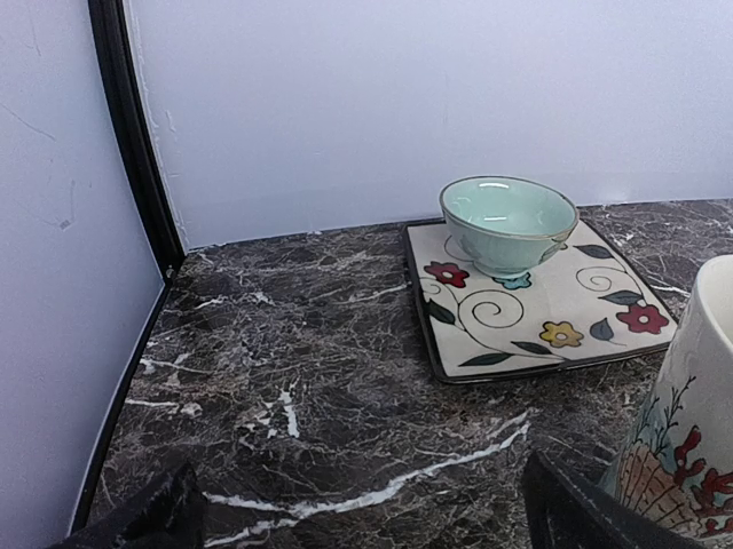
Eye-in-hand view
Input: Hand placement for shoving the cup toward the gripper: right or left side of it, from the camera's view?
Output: right
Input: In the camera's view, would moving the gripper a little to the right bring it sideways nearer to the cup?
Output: yes
